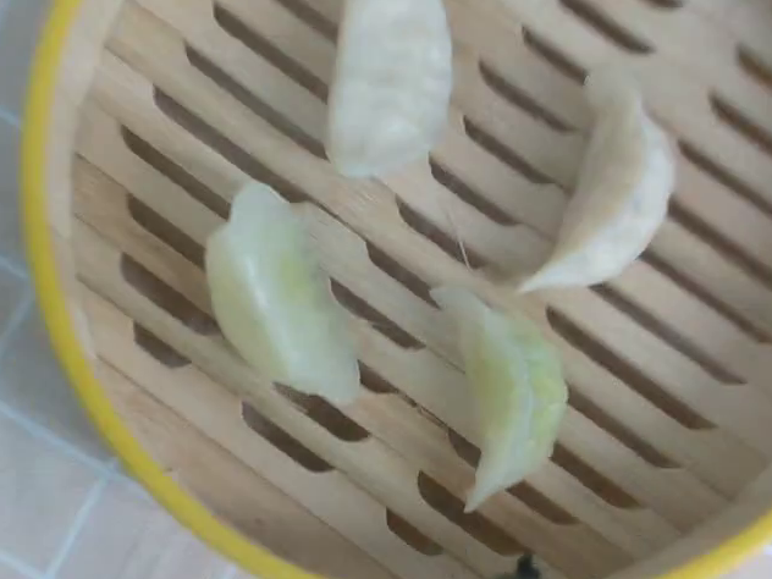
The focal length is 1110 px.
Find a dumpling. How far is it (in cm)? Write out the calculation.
Pixel: (616, 211)
Edges: (581, 285), (641, 100)
Size in the image = √((641 − 581)² + (285 − 100)²) = 194 px
Real size ≈ 5.0 cm
Distance = focal length × real size / size in the image = 1110 × 5.0 / 194 = 28.6 cm
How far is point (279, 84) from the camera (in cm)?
29.6
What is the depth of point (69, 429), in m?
0.332
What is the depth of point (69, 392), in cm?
33.2
